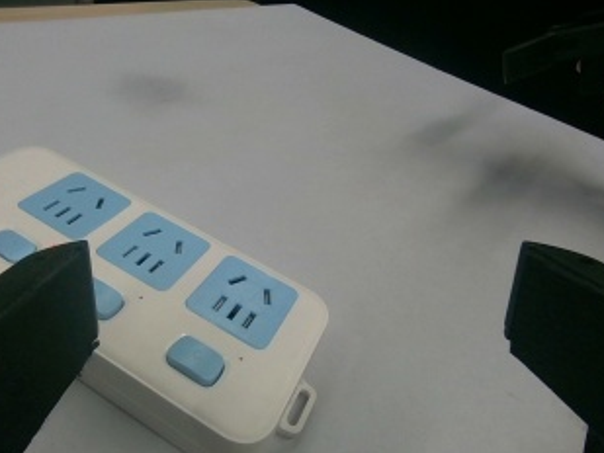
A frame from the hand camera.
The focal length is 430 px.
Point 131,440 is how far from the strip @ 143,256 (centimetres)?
6.6 cm

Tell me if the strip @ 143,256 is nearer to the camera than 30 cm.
yep

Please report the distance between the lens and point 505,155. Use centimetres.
41.1 cm

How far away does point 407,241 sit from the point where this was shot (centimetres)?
26.9 cm

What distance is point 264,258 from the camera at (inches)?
8.8 in

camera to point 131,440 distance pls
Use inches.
5.5 in

